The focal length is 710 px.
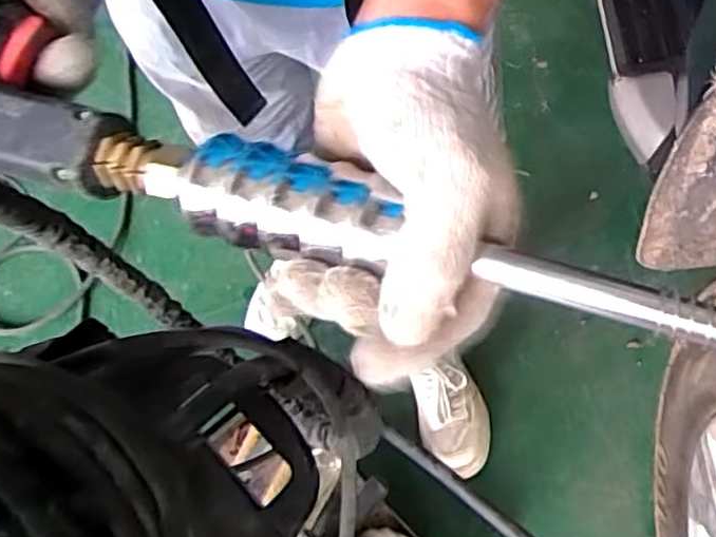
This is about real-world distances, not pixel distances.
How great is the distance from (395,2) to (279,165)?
0.275ft

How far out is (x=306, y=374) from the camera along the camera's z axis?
535 mm

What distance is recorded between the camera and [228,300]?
127.2 cm

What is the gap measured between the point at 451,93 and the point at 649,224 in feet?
2.107

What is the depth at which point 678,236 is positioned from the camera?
33.67 inches

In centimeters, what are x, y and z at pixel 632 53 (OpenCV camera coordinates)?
(39.4, -31.0, 94.5)

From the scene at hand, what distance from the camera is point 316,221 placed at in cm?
28.1

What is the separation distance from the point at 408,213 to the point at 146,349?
33.1cm

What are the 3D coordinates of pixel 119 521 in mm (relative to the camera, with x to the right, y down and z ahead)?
(-123, 133, 423)

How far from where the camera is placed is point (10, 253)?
1390mm

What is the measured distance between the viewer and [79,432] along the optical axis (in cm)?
44.4

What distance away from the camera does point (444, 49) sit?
27.4 cm

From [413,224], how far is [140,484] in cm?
25.5

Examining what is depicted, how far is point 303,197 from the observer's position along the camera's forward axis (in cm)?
28.2

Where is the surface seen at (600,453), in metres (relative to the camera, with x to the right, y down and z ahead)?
(0.372, 0.273, 1.065)

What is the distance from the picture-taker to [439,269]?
0.257 metres
